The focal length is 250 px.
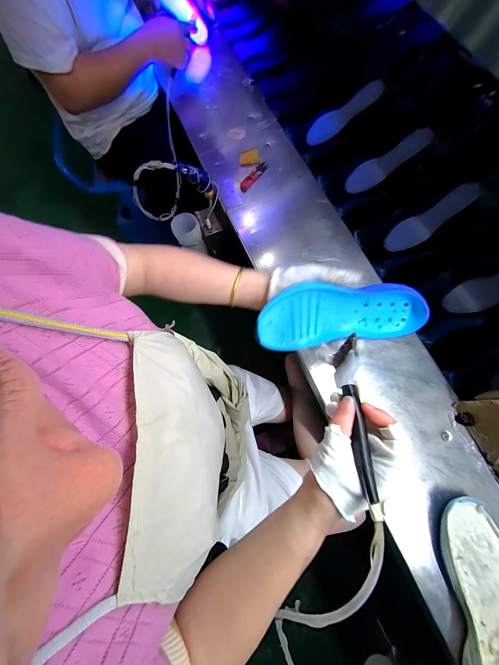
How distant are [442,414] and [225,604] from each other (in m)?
0.467

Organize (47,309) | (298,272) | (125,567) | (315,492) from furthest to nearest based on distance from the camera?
(298,272) → (315,492) → (47,309) → (125,567)

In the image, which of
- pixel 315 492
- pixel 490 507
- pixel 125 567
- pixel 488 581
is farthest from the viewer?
pixel 490 507

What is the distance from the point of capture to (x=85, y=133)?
2.716 feet

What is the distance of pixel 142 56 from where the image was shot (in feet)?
2.178

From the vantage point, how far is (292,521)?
238mm

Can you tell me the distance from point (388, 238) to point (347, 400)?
561mm

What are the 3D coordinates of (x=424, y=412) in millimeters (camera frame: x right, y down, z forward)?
(333, 152, 480)

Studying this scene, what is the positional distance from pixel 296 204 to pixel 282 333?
16.69 inches

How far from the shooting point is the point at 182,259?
0.365 metres

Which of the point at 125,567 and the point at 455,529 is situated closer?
the point at 125,567

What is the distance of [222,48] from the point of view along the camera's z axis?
0.862 m

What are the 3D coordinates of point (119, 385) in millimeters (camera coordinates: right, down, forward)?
(-115, 47, 223)

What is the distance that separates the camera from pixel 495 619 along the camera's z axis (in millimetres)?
389

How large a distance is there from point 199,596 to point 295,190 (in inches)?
29.58

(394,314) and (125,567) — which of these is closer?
(125,567)

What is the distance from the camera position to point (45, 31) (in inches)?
21.48

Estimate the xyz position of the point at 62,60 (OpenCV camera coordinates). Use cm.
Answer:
(-43.1, -62.7, 58.3)

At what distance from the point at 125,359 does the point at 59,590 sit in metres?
0.152

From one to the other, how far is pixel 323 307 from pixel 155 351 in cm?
22.9

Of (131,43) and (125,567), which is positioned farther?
(131,43)

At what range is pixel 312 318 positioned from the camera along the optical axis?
35.9 centimetres

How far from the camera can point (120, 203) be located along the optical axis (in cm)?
105.0
